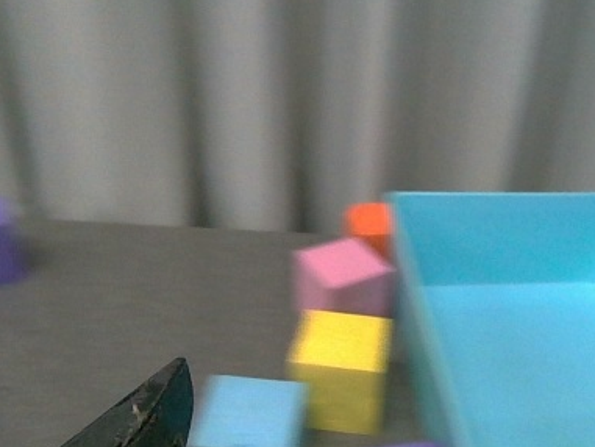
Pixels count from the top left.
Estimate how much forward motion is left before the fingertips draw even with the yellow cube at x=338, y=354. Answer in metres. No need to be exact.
~0.25 metres

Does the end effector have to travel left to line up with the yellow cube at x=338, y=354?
yes

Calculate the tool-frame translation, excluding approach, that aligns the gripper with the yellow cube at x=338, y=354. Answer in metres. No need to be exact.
0.04 metres left, then 0.21 metres down

